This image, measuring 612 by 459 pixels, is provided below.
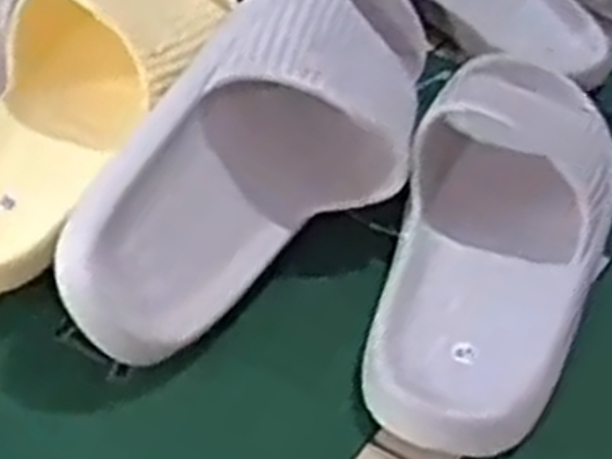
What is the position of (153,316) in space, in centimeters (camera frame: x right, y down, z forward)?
(-7.4, 4.2, 60.5)

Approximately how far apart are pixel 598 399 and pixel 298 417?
0.711 feet

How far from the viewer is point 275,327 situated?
64.1cm

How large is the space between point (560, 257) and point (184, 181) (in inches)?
8.02

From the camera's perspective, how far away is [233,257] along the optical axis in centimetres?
64.1

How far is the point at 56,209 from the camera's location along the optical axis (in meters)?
0.639

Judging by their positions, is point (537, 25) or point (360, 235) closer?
point (360, 235)

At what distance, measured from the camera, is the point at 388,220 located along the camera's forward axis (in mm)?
658

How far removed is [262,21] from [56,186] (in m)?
0.139

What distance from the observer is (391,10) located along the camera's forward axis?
73.7cm

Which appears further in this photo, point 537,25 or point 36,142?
point 537,25

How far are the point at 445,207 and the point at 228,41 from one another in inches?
5.79

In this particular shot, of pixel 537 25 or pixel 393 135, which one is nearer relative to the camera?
pixel 393 135

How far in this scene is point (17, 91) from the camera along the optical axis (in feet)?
2.150

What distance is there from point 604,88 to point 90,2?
329 mm

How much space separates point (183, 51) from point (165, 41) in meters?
0.011

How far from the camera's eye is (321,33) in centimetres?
66.9

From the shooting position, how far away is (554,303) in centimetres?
64.2

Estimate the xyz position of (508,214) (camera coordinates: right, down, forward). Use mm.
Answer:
(110, -8, 670)

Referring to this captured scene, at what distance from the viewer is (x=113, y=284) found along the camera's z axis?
59.6 centimetres

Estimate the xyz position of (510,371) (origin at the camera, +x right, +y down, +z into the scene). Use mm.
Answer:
(100, 70, 607)
